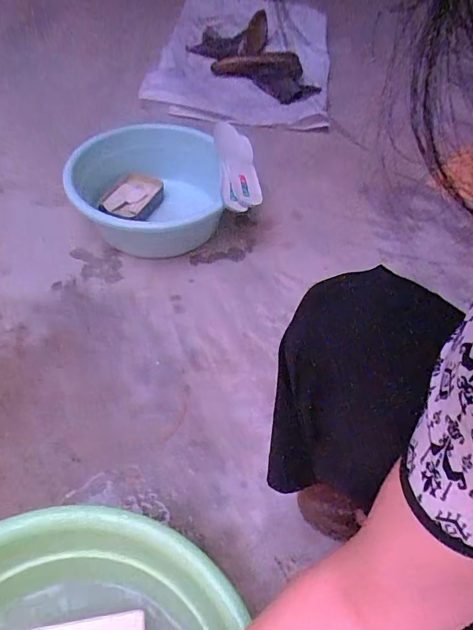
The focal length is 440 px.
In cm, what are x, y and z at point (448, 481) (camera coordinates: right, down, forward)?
(10.7, 8.5, 22.2)

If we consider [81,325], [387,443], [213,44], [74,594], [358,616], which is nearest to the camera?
[358,616]

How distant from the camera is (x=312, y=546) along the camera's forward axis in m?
0.548

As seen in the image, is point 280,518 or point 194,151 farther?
point 194,151

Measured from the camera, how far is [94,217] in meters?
0.726

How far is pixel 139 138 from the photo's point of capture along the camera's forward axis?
0.890 metres

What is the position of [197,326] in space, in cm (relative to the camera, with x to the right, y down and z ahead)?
(-6.6, 2.0, 75.1)

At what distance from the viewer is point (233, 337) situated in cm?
74.6

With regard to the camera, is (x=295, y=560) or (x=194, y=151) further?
(x=194, y=151)

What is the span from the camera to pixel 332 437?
16.16 inches

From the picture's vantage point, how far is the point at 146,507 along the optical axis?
1.850ft

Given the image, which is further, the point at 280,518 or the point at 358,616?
the point at 280,518

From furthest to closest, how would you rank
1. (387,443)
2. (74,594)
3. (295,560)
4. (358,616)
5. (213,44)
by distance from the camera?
1. (213,44)
2. (295,560)
3. (74,594)
4. (387,443)
5. (358,616)

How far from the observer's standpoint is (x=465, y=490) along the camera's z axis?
217 millimetres

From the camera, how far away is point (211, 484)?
585 mm

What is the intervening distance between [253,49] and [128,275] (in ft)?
3.603

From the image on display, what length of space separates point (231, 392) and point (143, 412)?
0.136 m

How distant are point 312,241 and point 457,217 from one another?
0.361 metres

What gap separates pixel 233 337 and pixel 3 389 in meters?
0.362

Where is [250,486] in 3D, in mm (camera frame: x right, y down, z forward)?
(19, 229, 585)

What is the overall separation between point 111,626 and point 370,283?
1.401 ft

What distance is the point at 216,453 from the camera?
61.5 centimetres

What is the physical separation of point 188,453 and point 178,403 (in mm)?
79
